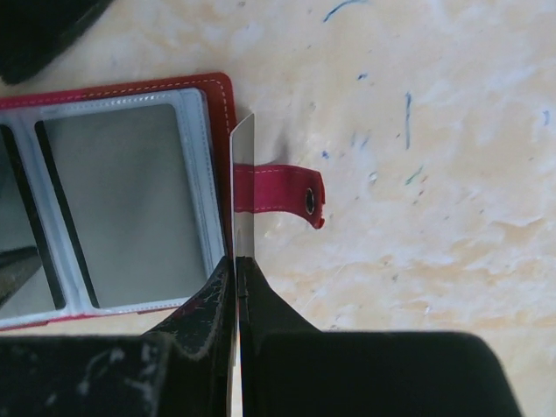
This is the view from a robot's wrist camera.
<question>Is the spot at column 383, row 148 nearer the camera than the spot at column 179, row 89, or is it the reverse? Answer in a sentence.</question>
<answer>The spot at column 179, row 89 is closest.</answer>
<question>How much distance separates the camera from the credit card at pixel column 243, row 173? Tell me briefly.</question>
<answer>Close to 16.1 cm.</answer>
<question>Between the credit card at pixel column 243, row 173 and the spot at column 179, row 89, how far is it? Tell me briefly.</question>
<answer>roughly 4.3 cm</answer>
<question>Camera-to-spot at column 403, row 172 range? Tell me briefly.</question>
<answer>Close to 17.9 cm.</answer>
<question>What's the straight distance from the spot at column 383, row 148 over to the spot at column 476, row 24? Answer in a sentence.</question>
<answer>I get 6.1 cm.</answer>
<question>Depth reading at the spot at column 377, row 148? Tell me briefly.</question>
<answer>Roughly 17.3 cm from the viewpoint.</answer>
